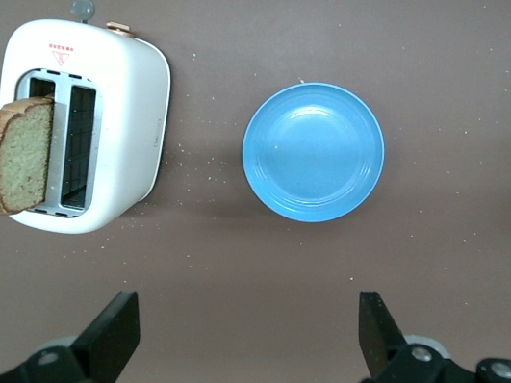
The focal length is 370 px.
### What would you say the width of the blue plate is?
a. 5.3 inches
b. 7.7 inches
b

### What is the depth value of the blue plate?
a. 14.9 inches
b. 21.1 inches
b

